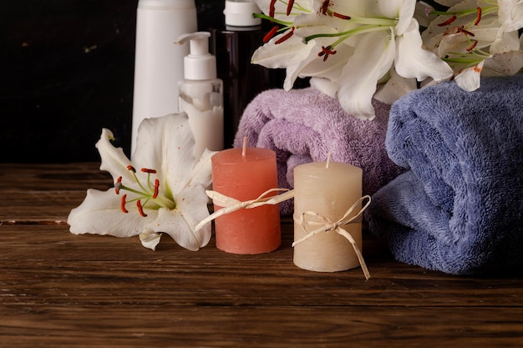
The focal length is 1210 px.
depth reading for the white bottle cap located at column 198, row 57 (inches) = 42.3
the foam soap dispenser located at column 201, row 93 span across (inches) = 1.6
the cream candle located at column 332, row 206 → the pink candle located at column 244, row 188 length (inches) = 3.2
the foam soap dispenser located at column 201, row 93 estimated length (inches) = 4.2
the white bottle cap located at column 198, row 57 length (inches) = 1.7
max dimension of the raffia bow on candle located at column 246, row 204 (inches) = 3.2
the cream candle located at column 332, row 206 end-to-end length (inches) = 3.4
